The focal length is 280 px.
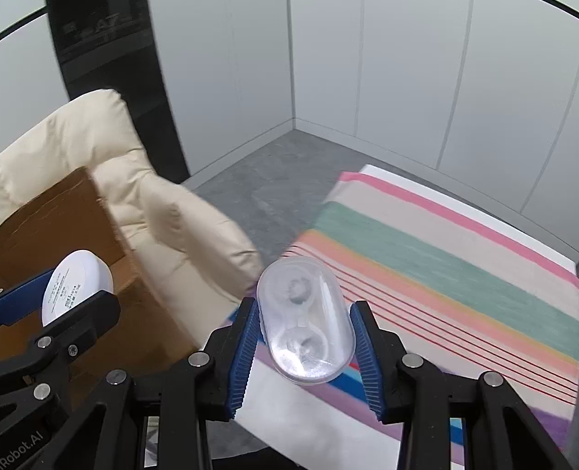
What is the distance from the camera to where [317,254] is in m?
0.436

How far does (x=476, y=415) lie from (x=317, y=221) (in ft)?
1.444

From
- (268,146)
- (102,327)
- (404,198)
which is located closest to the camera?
(102,327)

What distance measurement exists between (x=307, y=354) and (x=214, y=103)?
129.2 cm

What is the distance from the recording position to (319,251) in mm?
441

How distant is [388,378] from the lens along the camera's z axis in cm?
7.0

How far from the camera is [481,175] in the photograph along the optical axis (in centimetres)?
104.3

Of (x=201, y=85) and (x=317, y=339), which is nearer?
(x=317, y=339)

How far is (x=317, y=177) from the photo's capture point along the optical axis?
132.9 cm

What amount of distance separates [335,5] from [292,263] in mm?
1378

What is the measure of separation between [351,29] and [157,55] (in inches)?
33.45

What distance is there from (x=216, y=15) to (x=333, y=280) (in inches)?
49.87

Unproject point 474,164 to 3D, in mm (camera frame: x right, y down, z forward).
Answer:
(827, -318, 1036)

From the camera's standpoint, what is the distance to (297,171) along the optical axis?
1.368m

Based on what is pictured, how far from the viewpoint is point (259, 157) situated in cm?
147.8

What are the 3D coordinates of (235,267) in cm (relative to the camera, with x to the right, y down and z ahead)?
(-7.8, 4.7, 39.8)

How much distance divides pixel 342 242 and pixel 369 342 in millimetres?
369

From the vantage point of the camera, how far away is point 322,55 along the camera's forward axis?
1.219 m

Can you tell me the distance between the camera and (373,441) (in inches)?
9.89

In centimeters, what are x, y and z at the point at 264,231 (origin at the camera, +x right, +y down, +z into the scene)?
(-9.9, -1.4, 112.1)

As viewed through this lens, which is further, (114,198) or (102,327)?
(114,198)

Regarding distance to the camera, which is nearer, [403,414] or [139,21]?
[403,414]

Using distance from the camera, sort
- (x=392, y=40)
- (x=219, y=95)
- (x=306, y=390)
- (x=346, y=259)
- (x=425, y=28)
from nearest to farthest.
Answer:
(x=306, y=390) → (x=346, y=259) → (x=425, y=28) → (x=392, y=40) → (x=219, y=95)
